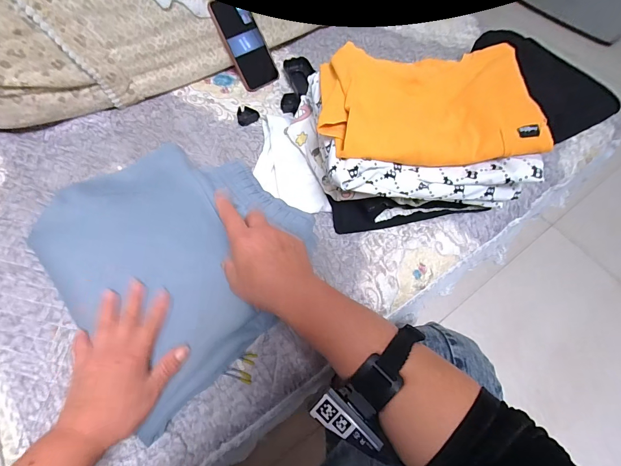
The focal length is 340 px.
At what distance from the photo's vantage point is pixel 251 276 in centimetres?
34.0

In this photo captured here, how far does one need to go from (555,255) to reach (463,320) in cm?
27.5

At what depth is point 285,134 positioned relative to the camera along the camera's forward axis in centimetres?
55.5

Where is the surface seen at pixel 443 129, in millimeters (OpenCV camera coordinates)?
(172, -133, 435)

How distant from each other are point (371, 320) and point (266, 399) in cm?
19.3

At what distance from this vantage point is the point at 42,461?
10.99 inches

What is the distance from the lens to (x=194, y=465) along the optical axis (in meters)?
0.39

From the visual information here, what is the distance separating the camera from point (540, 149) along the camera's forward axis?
0.41 metres

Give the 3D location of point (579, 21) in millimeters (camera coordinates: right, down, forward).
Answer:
(1042, -817, 1304)

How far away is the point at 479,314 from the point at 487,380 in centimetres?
57.2

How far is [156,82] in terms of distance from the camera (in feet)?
1.98

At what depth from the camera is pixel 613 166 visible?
1.01 metres

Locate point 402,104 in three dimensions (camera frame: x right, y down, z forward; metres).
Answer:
(0.123, -0.171, 0.450)

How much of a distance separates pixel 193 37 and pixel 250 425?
0.62m

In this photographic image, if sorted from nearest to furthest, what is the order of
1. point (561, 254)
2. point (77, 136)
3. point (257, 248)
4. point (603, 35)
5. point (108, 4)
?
1. point (257, 248)
2. point (108, 4)
3. point (77, 136)
4. point (561, 254)
5. point (603, 35)

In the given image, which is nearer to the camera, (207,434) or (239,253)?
(239,253)

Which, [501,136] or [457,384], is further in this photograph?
[501,136]

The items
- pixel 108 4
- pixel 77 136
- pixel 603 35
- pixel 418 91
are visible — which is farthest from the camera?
pixel 603 35

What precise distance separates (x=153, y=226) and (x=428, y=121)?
0.38 m

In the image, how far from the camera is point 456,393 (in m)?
0.28

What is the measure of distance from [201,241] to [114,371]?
168mm

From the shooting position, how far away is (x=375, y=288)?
45.7cm

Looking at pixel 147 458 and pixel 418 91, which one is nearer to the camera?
pixel 147 458
